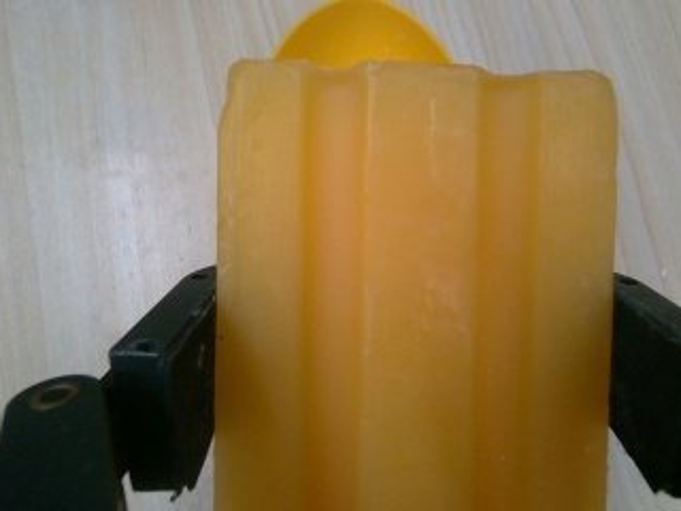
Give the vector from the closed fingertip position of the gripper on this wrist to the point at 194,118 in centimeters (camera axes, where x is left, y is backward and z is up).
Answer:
(7.9, -9.9, 6.8)

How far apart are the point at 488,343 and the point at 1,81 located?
242 mm

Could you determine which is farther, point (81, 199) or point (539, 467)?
point (81, 199)

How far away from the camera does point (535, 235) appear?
2.92 inches

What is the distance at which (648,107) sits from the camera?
0.700 feet

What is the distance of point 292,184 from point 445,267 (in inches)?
1.11

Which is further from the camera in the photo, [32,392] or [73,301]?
[73,301]

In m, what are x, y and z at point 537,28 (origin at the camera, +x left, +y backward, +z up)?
(-0.096, -0.220, 0.110)

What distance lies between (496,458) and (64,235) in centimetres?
19.5

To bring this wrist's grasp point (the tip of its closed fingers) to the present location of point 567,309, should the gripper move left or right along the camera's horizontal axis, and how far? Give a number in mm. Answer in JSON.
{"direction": "right", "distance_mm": 24}

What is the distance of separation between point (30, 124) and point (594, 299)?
0.233m

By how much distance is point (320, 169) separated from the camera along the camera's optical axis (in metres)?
0.076

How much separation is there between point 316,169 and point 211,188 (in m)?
0.140

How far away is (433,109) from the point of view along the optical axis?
7.4 cm

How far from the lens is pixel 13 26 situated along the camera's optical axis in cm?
21.7

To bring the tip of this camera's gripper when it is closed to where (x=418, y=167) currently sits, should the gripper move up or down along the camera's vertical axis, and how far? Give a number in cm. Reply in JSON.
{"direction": "up", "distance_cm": 2.1}

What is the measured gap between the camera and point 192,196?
0.670 feet

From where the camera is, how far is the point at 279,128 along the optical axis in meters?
0.075

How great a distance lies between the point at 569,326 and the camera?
0.074 m

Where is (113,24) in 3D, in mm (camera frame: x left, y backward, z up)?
(105, -218, 108)

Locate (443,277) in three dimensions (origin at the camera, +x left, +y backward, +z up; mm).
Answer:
(-17, -74, -4)

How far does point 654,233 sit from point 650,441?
0.167 m

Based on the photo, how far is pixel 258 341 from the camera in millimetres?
77

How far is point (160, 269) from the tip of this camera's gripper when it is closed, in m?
0.124

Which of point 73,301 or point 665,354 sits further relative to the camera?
point 73,301
